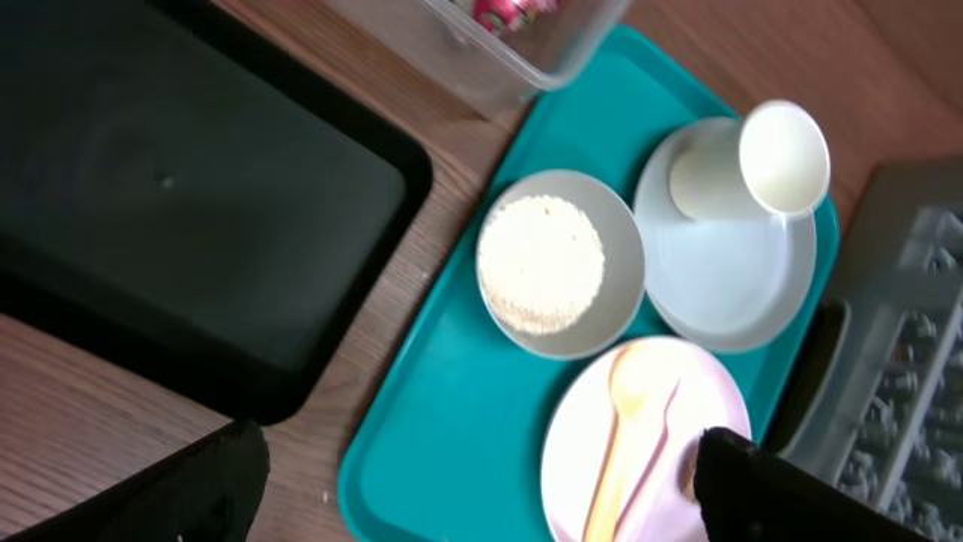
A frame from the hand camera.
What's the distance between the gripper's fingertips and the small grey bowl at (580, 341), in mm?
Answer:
250
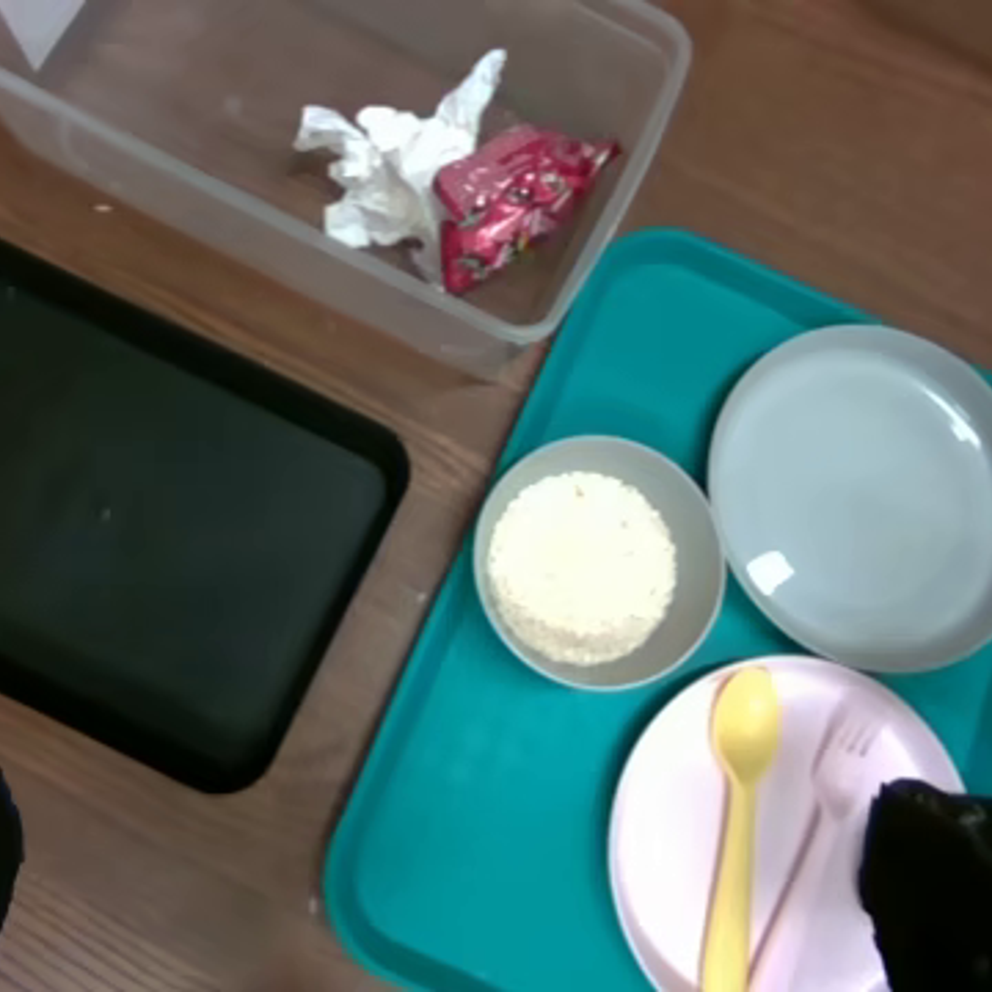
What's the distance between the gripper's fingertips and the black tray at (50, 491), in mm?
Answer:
405
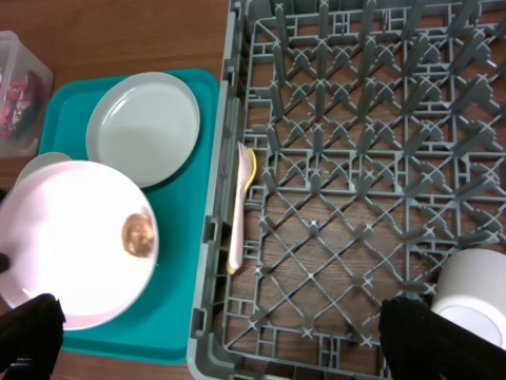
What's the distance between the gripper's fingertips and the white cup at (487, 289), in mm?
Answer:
288
